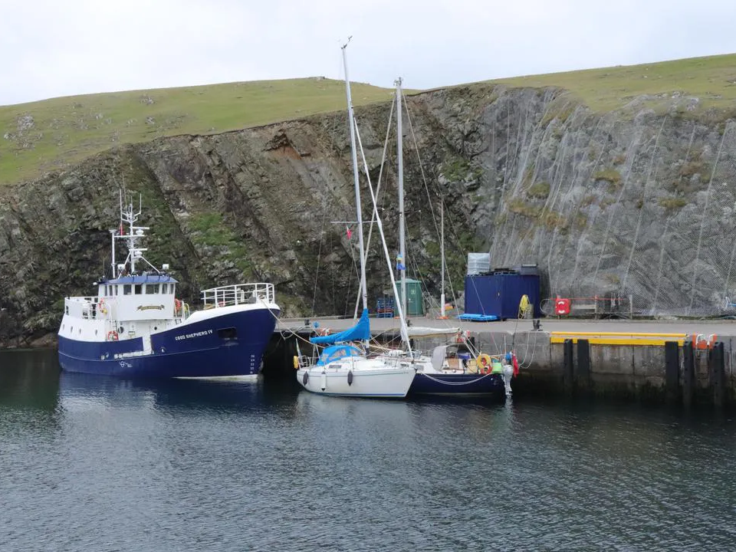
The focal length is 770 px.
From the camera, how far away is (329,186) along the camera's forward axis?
200ft

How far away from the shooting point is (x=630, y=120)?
42786 mm

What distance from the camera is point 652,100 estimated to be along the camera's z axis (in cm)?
4377

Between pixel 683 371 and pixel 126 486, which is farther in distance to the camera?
pixel 683 371

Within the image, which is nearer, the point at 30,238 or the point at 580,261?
the point at 580,261

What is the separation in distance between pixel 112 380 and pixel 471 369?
22.4 meters

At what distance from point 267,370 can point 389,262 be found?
17.8 metres

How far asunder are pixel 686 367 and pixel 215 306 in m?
24.1

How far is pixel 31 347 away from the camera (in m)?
65.7

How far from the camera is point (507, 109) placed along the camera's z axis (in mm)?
56549

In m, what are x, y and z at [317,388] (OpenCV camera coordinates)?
(-2.38, 5.23, 35.57)

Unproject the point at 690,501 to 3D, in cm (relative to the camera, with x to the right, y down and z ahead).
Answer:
(794, 557, 1908)

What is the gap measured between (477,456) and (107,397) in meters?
21.4

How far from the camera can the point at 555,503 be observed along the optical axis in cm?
1923

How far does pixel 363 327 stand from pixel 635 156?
1808 centimetres

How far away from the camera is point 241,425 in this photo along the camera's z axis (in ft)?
97.0

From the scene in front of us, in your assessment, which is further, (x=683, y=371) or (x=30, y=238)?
(x=30, y=238)

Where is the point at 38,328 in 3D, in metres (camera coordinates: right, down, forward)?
(-28.46, 4.54, 65.38)

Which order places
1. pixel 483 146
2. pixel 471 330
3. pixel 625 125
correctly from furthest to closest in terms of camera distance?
pixel 483 146 > pixel 625 125 > pixel 471 330

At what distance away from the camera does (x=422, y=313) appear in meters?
50.4

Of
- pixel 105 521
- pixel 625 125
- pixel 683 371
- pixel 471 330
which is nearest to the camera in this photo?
pixel 105 521

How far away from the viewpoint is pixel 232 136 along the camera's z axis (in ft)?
213

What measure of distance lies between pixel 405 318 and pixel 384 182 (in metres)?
26.5
